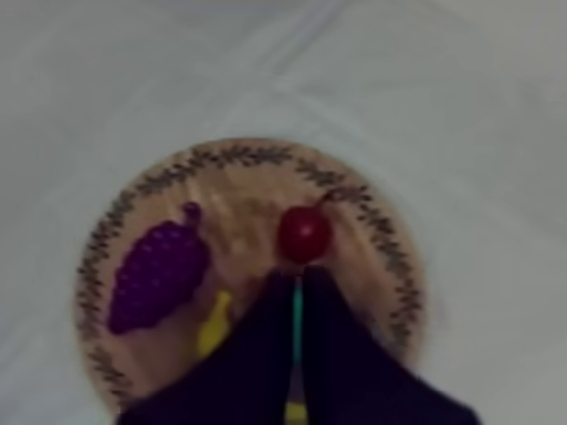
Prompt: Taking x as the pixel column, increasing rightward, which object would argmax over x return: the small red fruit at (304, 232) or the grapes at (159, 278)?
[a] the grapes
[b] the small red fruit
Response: b

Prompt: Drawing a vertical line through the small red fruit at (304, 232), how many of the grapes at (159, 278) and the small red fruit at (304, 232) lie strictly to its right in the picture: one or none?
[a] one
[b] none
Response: b

